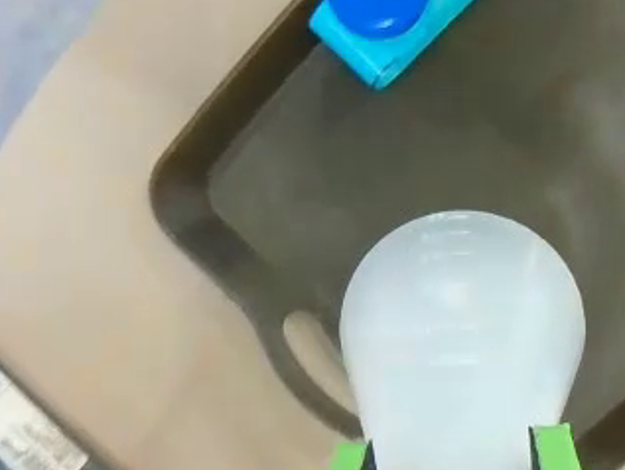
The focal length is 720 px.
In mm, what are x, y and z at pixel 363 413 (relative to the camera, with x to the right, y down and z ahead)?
(12, 44, 174)

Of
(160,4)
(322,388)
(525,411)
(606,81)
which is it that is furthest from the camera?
(322,388)

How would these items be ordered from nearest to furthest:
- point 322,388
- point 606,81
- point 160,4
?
point 606,81, point 160,4, point 322,388

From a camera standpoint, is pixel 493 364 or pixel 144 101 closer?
pixel 493 364

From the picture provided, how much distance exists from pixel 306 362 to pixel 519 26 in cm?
21.1

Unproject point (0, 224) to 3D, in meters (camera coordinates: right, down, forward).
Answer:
(-0.192, -0.009, 0.414)

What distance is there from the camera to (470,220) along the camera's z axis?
22.0 cm

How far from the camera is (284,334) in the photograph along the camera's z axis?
0.389 m

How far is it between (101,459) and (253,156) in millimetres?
226

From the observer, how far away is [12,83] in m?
1.360

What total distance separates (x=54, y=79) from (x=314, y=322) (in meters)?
0.202

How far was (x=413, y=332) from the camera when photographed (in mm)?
183

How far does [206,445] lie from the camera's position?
42.4cm

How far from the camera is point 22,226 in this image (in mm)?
412

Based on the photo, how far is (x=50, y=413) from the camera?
442 mm

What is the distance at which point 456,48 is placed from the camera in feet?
1.107

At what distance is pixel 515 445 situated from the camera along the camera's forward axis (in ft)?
0.455

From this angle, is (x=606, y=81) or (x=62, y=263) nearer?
(x=606, y=81)

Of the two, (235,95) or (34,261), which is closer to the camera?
(235,95)

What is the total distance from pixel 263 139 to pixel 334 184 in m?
0.044

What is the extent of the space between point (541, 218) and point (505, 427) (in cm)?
22.3

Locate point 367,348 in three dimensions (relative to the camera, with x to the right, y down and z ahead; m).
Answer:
(0.015, 0.031, 0.192)

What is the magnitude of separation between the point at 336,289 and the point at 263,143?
0.282 ft
